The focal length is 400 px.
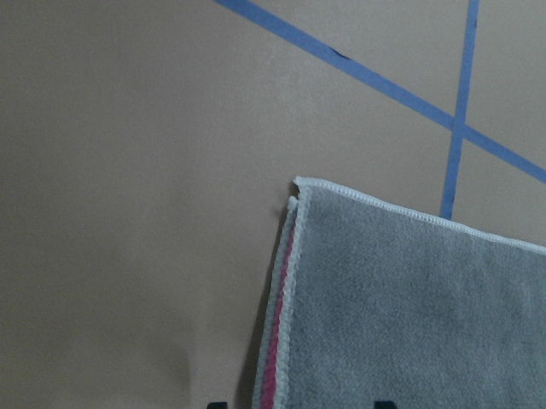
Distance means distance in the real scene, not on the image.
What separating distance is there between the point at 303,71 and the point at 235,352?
14.5 centimetres

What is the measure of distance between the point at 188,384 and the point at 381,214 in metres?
0.130

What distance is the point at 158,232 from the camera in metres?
0.170

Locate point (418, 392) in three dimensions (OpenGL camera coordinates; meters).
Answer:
(0.079, -0.101, -0.215)

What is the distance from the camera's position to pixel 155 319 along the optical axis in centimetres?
16.6

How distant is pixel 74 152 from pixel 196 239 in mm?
61

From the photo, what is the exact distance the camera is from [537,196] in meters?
0.287

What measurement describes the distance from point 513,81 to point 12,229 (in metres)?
0.325

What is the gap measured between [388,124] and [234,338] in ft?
0.484

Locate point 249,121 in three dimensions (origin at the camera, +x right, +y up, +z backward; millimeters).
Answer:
(-11, 42, -194)

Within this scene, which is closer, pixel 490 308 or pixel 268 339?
pixel 268 339

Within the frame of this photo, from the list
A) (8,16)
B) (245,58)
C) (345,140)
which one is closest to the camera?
(8,16)

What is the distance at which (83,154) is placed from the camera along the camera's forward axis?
0.527 feet

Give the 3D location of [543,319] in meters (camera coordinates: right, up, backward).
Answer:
(0.185, -0.077, -0.268)

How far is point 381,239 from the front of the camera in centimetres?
21.4

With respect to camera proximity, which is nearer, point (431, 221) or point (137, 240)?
point (137, 240)

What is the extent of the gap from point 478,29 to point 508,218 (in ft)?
0.443

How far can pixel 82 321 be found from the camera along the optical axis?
0.154 meters

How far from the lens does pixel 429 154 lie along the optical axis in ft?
0.800

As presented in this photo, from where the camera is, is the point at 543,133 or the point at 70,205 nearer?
the point at 70,205

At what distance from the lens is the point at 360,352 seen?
7.95 inches

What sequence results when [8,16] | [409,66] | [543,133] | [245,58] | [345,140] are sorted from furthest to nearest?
[543,133]
[409,66]
[345,140]
[245,58]
[8,16]

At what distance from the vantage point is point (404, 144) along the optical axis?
236mm
